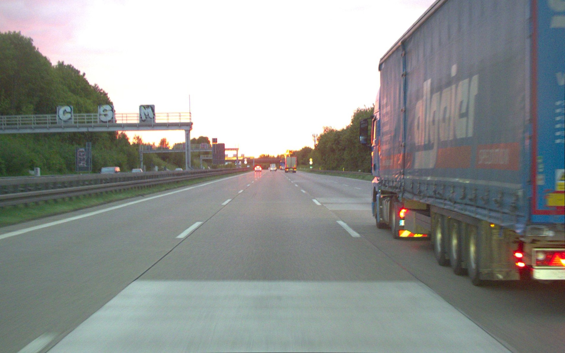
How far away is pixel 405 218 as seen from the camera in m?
20.6

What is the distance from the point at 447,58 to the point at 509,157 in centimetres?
449

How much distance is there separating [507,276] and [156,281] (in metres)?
4.42

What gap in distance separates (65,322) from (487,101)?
5.75 meters

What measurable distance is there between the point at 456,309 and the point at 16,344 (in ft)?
14.9

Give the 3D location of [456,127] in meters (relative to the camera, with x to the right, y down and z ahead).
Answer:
(2.50, -0.64, 14.36)

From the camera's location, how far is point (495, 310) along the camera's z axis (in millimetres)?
10534

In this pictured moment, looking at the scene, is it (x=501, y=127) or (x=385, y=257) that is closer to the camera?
(x=501, y=127)

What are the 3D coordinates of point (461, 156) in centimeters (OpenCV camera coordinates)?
(248, -22, 1381)

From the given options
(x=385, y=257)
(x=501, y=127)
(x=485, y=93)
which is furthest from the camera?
(x=385, y=257)

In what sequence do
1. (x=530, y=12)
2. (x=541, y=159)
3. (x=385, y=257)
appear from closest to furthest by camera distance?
1. (x=541, y=159)
2. (x=530, y=12)
3. (x=385, y=257)

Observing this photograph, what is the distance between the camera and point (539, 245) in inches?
425

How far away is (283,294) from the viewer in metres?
11.7

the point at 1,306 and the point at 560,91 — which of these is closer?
the point at 560,91

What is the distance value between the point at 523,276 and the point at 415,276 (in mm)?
2797

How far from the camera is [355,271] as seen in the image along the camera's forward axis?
1429cm

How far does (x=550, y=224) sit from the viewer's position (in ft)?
30.3

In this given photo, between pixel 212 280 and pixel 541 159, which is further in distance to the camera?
pixel 212 280

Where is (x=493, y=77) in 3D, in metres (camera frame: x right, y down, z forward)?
(2.51, -1.12, 11.88)

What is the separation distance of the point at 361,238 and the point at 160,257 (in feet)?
19.5

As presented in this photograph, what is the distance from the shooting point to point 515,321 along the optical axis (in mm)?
9761

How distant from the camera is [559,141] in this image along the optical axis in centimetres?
889

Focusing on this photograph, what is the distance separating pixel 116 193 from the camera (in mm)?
44004
